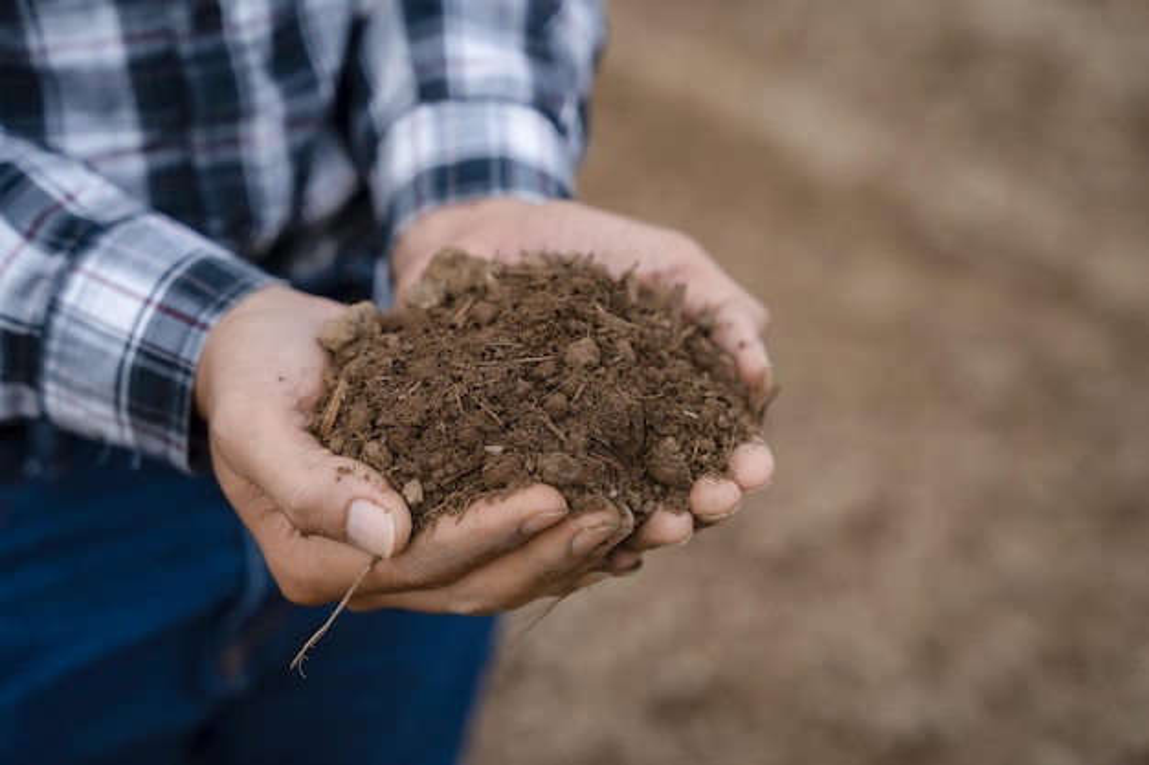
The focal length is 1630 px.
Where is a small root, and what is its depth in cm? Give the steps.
Pixel: (333, 617)
Opposite edges: (292, 668), (377, 556)
Size in the image = sqrt((377 - 292)**2 + (668 - 556)**2) = 141 px
True size ~ 4.7 cm
Distance = focal length * true size / size in the image = 1630 * 4.7 / 141 = 54.3 cm
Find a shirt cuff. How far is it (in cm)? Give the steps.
Pixel: (138, 336)
Opposite edges: (105, 439), (175, 224)
Size in the image = sqrt((175 - 105)**2 + (439 - 224)**2) = 226 px
True size ~ 7.9 cm
Distance = focal length * true size / size in the image = 1630 * 7.9 / 226 = 57.0 cm
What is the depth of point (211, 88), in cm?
60.3
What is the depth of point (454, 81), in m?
0.66
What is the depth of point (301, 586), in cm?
55.3
